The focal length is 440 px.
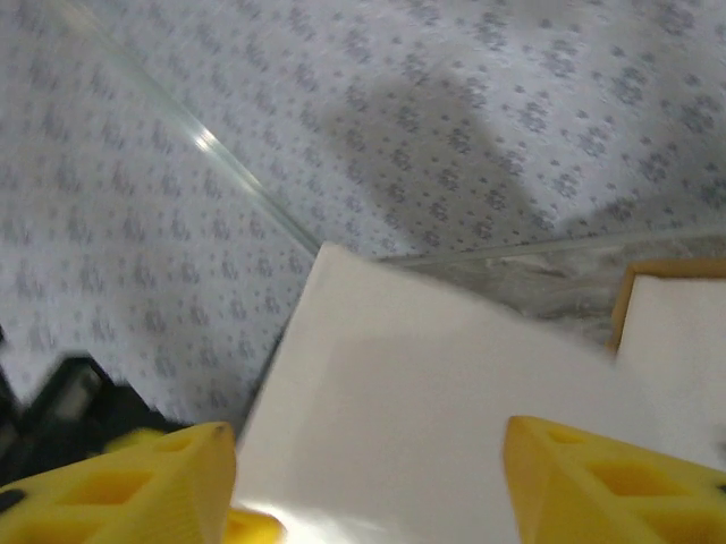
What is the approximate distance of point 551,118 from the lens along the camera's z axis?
588mm

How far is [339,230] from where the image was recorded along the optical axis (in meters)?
1.02

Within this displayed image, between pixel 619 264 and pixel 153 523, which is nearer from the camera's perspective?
pixel 153 523

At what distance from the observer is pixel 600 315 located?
61.1cm

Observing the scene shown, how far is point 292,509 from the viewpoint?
0.485 feet

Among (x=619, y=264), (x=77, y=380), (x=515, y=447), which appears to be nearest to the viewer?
(x=515, y=447)

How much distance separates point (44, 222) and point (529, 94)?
0.76m

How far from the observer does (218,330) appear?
0.91 m

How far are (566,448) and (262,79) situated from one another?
2.543 ft

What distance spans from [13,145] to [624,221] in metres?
0.96

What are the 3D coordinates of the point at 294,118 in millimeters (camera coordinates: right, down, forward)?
(-124, -273, 781)

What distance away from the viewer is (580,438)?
0.08m

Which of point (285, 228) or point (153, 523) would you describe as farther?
point (285, 228)

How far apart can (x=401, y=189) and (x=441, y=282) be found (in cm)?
19.4

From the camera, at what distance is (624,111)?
543 mm

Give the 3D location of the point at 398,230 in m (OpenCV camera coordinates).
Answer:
(0.072, -0.088, 0.930)

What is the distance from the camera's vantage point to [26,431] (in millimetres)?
160
